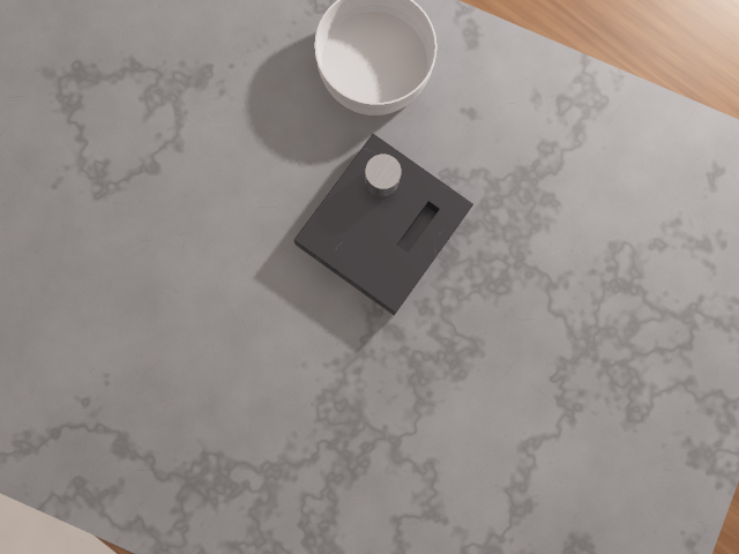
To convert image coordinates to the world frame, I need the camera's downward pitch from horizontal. 83°.
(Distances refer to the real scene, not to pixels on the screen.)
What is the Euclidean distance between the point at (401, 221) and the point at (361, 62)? 105 millimetres.
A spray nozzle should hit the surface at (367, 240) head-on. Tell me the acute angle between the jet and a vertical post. 0°.
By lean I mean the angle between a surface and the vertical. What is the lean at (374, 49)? 90°.
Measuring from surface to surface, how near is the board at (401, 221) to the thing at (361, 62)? 14 millimetres.
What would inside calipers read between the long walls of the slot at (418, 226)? 8 millimetres.
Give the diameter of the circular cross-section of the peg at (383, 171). 20 millimetres.
